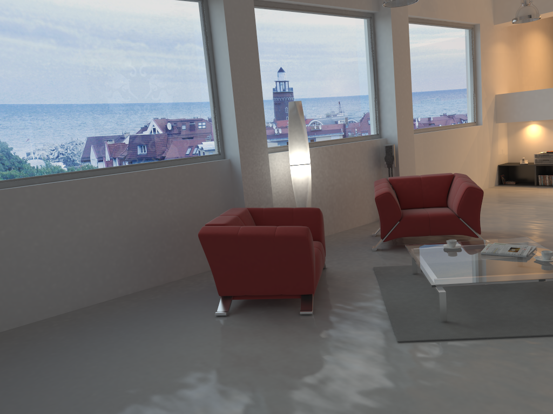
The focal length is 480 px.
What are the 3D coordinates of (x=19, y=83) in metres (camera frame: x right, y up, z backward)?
(-2.24, 1.08, -4.16)

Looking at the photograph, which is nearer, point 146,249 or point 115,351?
point 115,351

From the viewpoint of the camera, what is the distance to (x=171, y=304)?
14.3 feet

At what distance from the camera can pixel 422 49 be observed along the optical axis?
7.74 m

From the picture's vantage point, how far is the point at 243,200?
17.6 feet

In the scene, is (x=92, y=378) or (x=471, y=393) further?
(x=92, y=378)

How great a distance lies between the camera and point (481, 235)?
574 cm

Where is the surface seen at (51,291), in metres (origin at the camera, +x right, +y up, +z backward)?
(-2.03, -0.77, -4.32)

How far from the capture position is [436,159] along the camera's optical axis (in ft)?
26.2

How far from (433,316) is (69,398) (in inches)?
99.5

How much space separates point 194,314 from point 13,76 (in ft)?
8.43

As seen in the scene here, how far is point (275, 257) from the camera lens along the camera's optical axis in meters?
3.88

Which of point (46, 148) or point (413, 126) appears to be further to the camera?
point (413, 126)

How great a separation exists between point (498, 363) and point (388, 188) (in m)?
2.90

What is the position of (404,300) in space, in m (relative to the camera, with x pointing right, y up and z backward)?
(1.04, -0.76, -3.90)

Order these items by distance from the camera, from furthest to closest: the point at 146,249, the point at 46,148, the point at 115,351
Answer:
the point at 146,249 → the point at 46,148 → the point at 115,351

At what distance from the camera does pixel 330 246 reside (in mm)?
5916

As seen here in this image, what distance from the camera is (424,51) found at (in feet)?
25.6

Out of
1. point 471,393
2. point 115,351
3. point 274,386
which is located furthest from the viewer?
point 115,351

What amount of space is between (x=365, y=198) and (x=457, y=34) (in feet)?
12.2

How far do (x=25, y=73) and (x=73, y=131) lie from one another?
0.63 m

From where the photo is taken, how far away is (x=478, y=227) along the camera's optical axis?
17.1 ft

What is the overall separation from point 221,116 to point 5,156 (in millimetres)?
2218
